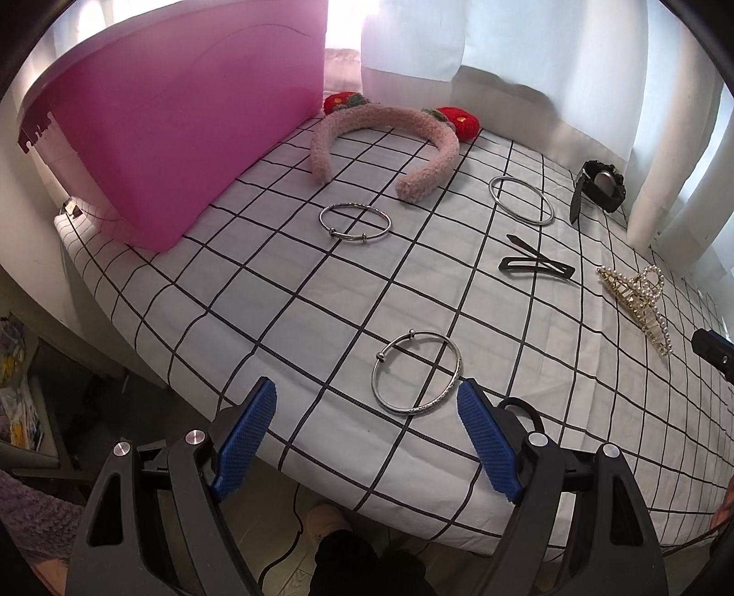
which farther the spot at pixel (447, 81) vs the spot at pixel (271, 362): spot at pixel (447, 81)
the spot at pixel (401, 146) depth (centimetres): 27.0
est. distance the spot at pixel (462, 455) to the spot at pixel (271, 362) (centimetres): 11.8
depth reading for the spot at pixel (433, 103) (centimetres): 28.1
